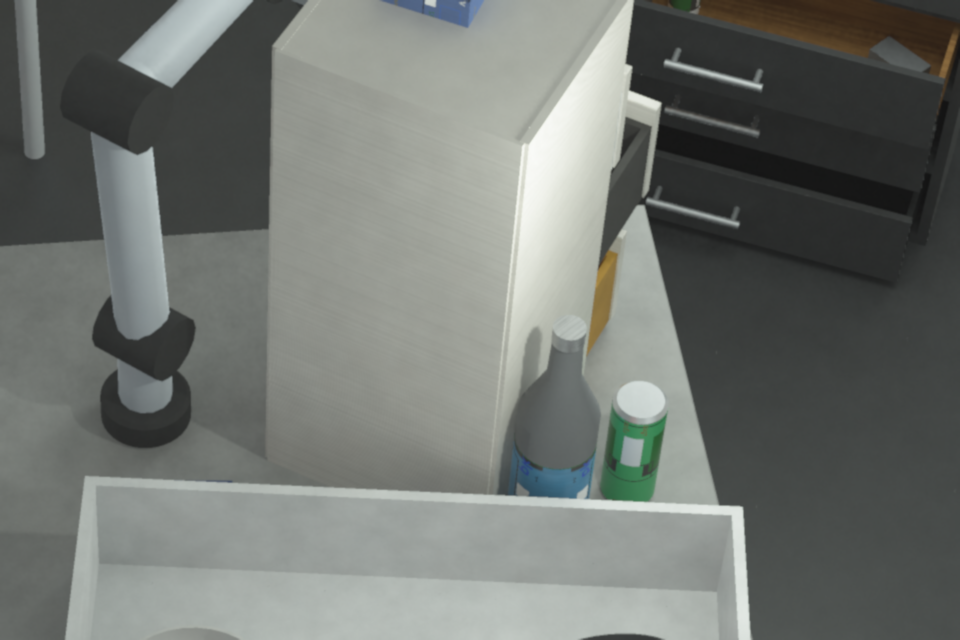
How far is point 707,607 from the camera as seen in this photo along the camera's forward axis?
115.04 inches

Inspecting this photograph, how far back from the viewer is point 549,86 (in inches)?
102.28

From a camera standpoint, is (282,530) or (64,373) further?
(64,373)

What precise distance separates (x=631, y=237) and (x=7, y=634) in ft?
2.612

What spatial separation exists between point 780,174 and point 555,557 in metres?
1.623

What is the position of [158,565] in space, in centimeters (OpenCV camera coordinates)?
(-30.0, 22.9, 291.3)

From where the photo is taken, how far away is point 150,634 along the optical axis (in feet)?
9.183

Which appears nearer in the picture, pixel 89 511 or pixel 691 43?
pixel 89 511

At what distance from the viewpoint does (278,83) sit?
263.2 cm

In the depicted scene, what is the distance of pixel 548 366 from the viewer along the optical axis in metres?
2.779

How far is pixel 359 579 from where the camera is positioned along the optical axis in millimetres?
2918

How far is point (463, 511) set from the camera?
2848 millimetres

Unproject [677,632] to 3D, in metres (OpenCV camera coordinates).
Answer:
(0.184, 0.291, 2.901)

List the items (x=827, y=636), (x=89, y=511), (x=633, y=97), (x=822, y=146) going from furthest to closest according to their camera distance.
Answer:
(x=822, y=146)
(x=827, y=636)
(x=633, y=97)
(x=89, y=511)

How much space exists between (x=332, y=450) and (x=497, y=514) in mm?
193

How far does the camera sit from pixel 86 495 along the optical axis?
2.816 metres

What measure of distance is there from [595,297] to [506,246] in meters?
0.422
